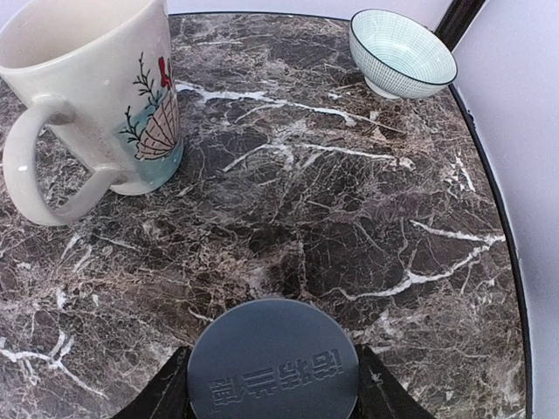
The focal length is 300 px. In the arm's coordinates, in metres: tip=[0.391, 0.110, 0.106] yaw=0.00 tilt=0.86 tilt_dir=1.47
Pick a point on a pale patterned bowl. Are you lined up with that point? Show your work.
Pale patterned bowl: at (402, 52)
Where the gripper would land, going straight down: (272, 362)
Error right in the picture ≈ 0.145 m
Error up in the picture ≈ 0.270 m
Picture right, in the arm's axes = (cos(yaw), sin(yaw)) = (cos(0.00), sin(0.00)) = (1.000, 0.000)
Picture up, in the arm's axes = (-sin(yaw), cos(yaw)) = (0.000, 1.000)
Move = error right * picture right + error up * picture up = 0.145 * (1.000, 0.000) + 0.270 * (0.000, 1.000) = (0.145, 0.270) m
Goal = tip + move = (0.391, 0.110) + (0.145, 0.270) = (0.536, 0.380) m
Length of the move = sqrt(0.145^2 + 0.270^2) = 0.306 m
Lined up (within 0.02 m)? 0.306 >= 0.02, so no
